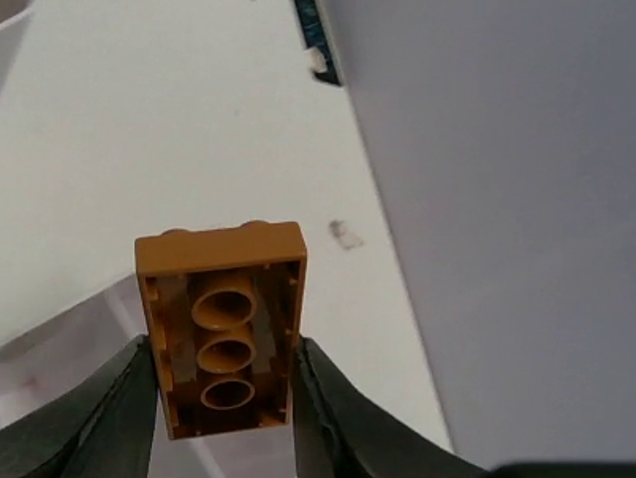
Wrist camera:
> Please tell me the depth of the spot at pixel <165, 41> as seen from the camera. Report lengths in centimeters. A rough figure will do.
46 cm or so.
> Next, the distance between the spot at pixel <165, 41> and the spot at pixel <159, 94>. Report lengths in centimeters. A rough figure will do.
Looks like 5 cm.
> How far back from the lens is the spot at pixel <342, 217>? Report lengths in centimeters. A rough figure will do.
That's 49 cm.
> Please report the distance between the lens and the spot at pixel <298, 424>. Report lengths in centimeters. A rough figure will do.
Roughly 12 cm.
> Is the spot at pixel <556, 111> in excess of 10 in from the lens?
Yes.
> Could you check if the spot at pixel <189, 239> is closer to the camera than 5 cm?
No.
